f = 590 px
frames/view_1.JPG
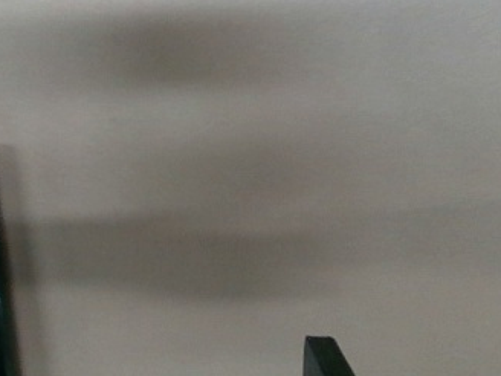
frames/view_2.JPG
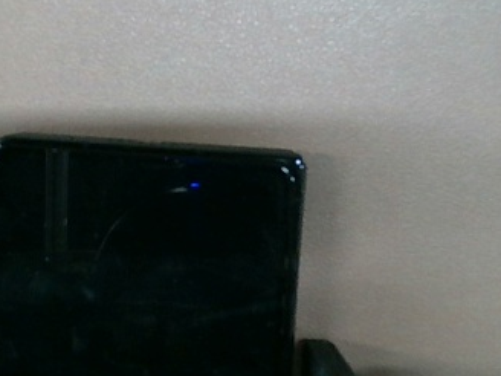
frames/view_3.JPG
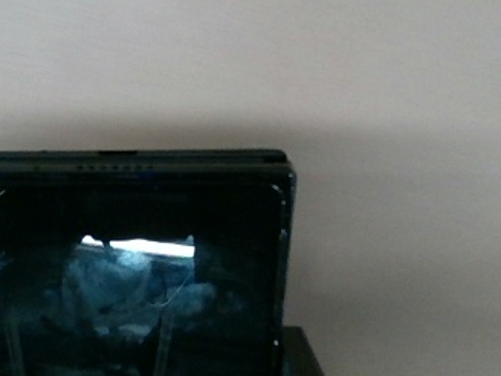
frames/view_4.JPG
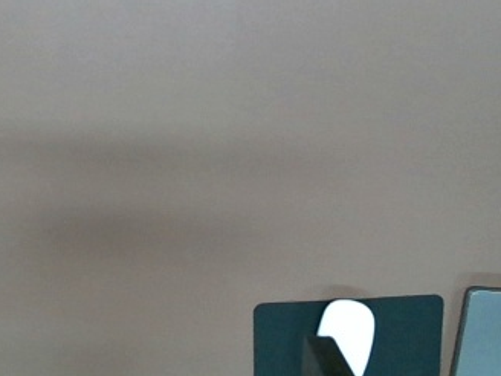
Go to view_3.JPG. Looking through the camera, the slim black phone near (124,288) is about 12.7 cm away.
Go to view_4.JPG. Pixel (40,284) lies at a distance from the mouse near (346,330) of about 32.7 cm.
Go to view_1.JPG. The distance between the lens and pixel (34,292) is 25.1 cm.
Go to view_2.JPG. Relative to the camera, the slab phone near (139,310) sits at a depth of 13.1 cm.
